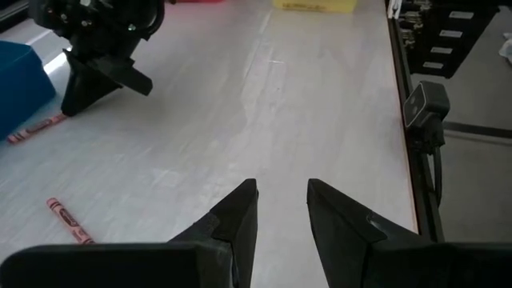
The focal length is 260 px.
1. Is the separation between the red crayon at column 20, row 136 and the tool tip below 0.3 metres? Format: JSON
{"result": false}
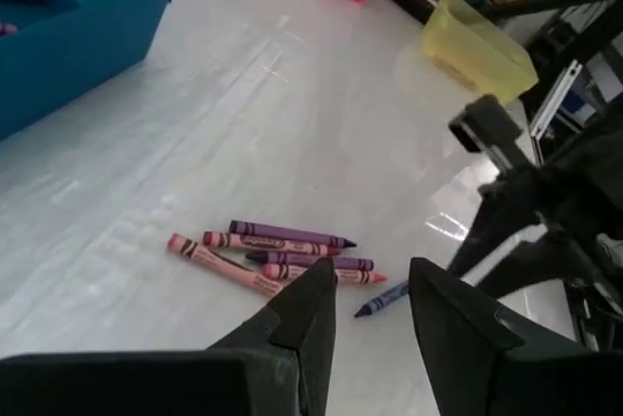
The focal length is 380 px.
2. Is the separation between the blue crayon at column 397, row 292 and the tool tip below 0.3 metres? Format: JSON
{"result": true}
